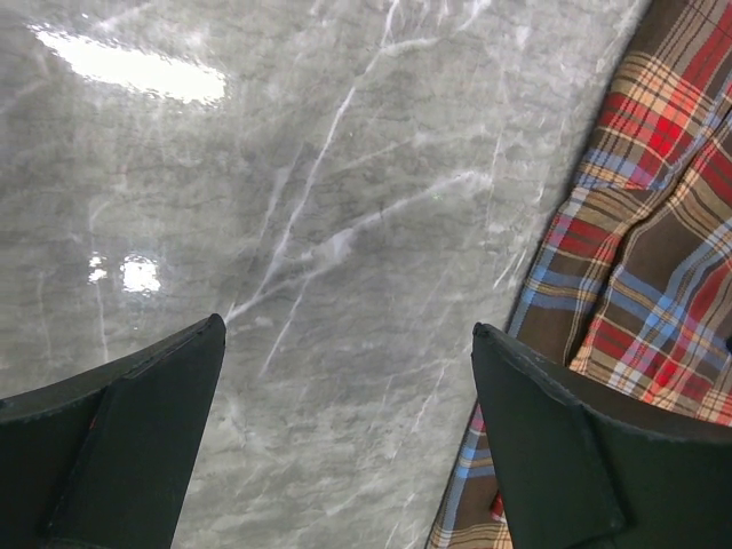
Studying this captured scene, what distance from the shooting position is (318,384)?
0.818ft

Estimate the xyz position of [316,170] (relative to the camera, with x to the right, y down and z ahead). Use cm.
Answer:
(-2.3, -5.1, 21.5)

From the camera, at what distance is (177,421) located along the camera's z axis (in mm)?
115

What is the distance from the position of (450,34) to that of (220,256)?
0.506 ft

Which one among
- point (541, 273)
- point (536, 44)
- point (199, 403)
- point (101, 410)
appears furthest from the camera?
point (541, 273)

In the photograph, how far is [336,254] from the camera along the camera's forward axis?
23.1 cm

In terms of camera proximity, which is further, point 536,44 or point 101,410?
point 536,44

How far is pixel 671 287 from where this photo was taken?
0.942 ft

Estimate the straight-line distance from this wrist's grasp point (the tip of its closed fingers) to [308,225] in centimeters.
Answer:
8.7

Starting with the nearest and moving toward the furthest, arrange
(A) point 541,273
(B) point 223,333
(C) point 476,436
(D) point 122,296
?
(B) point 223,333, (D) point 122,296, (A) point 541,273, (C) point 476,436

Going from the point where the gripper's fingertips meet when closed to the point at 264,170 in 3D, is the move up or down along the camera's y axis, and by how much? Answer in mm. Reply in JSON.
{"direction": "up", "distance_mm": 67}

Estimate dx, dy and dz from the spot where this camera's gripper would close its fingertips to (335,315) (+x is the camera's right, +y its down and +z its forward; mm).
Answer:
(-9, 2, 91)

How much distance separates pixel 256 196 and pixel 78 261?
83 mm

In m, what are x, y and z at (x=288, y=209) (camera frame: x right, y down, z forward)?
(-0.037, -0.033, 0.217)

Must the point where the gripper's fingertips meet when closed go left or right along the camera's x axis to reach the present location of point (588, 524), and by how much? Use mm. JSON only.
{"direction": "right", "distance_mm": 43}

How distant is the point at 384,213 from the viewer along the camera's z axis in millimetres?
232

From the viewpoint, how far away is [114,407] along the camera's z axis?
0.086 meters

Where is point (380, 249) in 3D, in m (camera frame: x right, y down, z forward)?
(0.008, -0.015, 0.237)

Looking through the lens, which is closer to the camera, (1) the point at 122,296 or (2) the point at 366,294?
(1) the point at 122,296

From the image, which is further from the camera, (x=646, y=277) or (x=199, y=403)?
(x=646, y=277)

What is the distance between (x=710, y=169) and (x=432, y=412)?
0.717 feet

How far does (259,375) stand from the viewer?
0.237m

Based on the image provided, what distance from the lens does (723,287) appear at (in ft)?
0.989

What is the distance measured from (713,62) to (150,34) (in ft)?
0.891

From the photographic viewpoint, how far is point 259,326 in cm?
22.9

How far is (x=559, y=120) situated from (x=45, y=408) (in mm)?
262

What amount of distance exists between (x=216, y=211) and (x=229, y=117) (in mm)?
42
